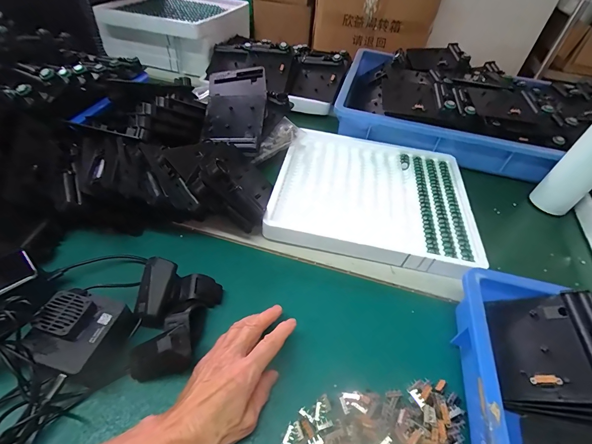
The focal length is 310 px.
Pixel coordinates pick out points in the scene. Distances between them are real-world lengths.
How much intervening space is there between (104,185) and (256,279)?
22.6 cm

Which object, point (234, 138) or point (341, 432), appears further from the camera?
point (234, 138)

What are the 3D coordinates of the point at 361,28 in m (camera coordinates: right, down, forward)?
(0.366, -1.081, 1.729)

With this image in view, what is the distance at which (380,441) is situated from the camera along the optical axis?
11.52 inches

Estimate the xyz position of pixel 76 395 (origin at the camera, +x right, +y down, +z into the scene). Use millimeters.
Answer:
(-217, 171, 306)

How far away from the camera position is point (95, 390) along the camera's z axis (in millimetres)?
312

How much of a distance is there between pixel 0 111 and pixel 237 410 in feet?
1.584

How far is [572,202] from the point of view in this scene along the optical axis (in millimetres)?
553

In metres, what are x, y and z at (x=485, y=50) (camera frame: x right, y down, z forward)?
(1.145, -1.038, 1.874)

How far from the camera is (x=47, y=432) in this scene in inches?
11.29

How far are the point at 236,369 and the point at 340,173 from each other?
39.7 centimetres

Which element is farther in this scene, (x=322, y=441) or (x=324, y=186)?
(x=324, y=186)

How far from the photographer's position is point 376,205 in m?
0.533

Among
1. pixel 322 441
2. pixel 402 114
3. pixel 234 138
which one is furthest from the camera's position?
pixel 402 114

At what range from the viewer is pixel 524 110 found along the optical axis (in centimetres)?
57.8

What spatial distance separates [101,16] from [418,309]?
3.168 feet

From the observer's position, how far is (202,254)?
438 mm

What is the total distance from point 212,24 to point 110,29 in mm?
260

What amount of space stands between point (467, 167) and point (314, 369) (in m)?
0.515

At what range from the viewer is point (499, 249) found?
2.104 ft

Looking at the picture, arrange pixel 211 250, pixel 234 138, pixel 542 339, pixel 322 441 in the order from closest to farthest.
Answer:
pixel 322 441 < pixel 542 339 < pixel 211 250 < pixel 234 138

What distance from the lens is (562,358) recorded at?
305 mm

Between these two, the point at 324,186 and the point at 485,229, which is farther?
the point at 485,229
